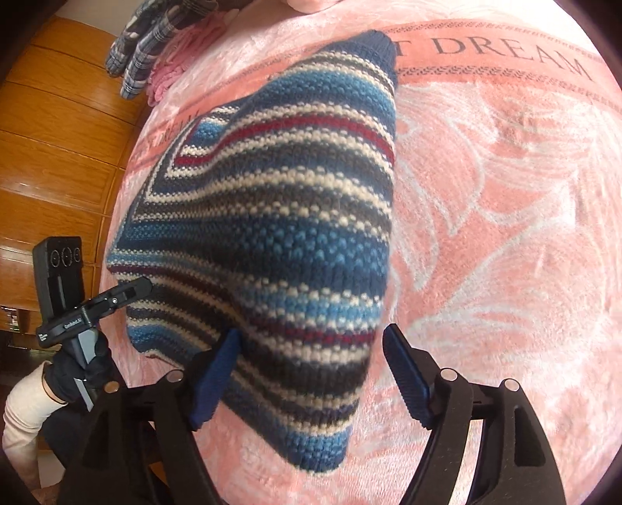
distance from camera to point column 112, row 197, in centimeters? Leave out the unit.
124.4
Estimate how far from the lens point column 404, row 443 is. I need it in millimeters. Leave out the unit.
98
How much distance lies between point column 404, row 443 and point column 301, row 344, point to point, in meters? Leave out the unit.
0.089
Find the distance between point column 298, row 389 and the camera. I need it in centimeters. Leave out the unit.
9.0
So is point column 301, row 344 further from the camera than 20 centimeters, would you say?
No.
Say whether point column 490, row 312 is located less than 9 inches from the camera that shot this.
Yes.
